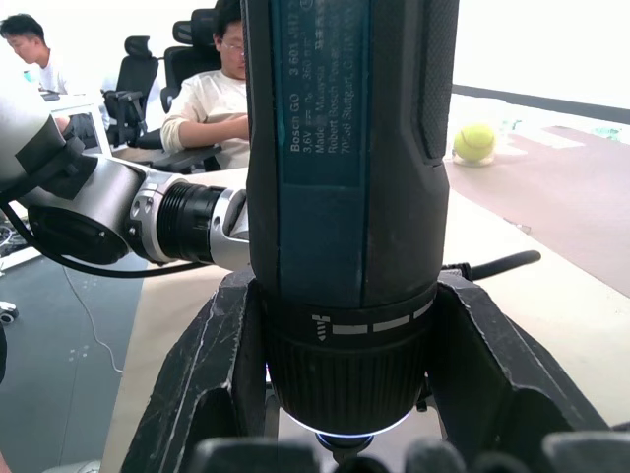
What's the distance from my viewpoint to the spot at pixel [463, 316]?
7.1 cm
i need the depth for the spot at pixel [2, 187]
23.4 cm
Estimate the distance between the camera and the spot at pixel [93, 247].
26.7 cm
